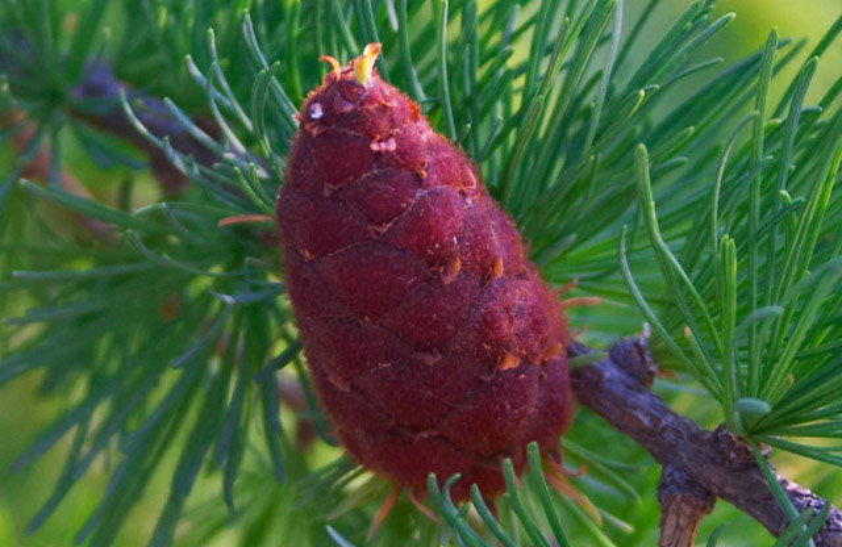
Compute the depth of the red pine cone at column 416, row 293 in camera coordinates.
roughly 10 centimetres
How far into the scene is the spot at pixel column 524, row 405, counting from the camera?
roughly 11 centimetres
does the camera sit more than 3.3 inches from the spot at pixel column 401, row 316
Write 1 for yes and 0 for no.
1
